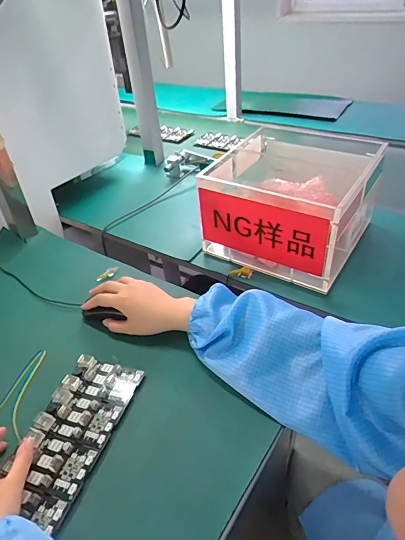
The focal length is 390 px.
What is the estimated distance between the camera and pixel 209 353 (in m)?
0.511

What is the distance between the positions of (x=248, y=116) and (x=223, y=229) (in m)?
0.797

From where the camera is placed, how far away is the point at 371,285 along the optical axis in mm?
677

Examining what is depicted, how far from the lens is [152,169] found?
1.070 metres

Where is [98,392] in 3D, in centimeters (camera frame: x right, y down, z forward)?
(-13.4, 15.8, 49.8)

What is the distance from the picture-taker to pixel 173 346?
0.552 m

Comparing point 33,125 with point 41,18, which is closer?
point 41,18

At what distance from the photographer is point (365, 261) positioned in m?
0.708

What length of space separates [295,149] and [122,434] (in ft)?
2.085

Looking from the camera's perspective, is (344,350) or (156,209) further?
(156,209)

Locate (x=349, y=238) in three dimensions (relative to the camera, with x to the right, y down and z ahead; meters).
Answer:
(0.266, -0.058, 0.703)

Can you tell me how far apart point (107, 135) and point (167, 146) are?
201 mm

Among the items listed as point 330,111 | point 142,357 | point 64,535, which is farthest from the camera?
point 330,111

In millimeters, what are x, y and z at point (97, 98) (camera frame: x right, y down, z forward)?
(-246, -403, 913)

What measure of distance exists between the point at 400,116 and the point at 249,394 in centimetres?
99.3

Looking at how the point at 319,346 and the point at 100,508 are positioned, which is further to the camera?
the point at 319,346

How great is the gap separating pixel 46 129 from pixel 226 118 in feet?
2.285

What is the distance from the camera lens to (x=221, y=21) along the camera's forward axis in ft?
4.057

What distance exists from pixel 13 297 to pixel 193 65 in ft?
4.215

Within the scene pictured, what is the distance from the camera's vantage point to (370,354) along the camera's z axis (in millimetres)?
410

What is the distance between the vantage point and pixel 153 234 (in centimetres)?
82.1

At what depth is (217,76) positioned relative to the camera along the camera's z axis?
1.559 m

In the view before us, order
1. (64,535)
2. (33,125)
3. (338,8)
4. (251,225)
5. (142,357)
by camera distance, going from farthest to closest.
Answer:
(338,8) > (33,125) > (251,225) > (142,357) > (64,535)
